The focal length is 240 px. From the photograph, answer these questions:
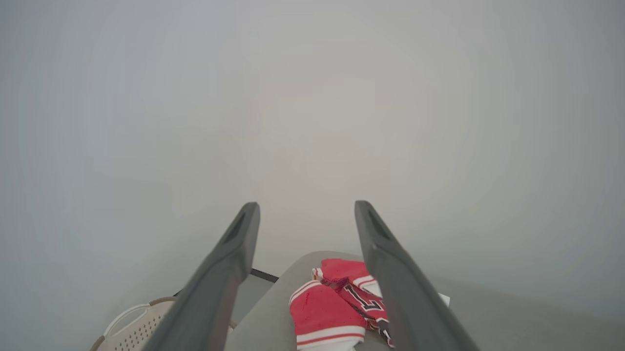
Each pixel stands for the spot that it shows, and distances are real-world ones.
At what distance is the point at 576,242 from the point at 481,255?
0.668 feet

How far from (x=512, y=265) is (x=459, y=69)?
0.503 metres

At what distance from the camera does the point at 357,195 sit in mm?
675

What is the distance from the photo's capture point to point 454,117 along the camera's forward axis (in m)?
0.555

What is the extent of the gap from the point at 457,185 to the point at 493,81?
0.246m

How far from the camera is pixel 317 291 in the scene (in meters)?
0.345

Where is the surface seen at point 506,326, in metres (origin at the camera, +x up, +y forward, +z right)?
(-0.247, 0.354, 0.304)

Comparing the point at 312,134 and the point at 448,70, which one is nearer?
the point at 448,70

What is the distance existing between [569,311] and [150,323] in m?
0.907

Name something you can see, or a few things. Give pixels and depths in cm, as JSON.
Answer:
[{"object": "pale wall", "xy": [313, 97], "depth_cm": 65.3}, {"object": "shirt", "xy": [331, 311], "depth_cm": 32.5}]

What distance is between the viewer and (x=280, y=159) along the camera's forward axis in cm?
73.4

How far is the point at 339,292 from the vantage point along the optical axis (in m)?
0.366

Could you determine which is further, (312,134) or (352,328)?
(312,134)

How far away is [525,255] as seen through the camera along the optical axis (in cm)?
57.0

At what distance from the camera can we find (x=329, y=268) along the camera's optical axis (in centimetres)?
39.5

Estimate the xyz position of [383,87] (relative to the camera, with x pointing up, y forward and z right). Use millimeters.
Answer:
(196, 590, 179)

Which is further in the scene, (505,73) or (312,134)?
(312,134)

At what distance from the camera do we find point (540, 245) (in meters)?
0.555
